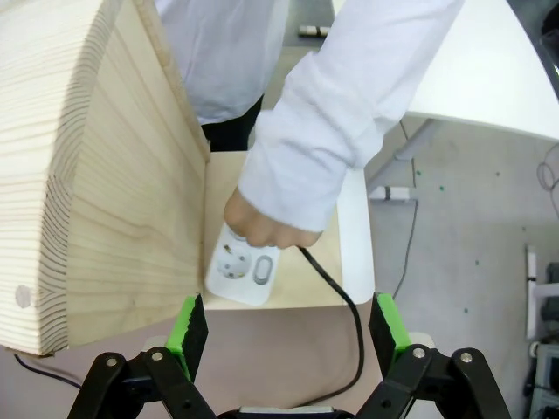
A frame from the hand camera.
What is the distance between the white table at <489, 61> and the power strip at <243, 275>, measured point to point? Answer: 71.6 cm.
Need to know the nearer one: the power strip at <243, 275> or the white table at <489, 61>. Answer: The power strip.
What's the distance from my viewpoint to the spot at <527, 329>? Answer: 125.4 cm.
What's the depth to the spot at <382, 172>? Answer: 109.4 cm.
Distance of the spot at <289, 366> from the lens? Answer: 39.6 cm.
Give the 3D distance separating the spot at <524, 291> and the spot at <515, 176>. Answer: 65.6 cm.
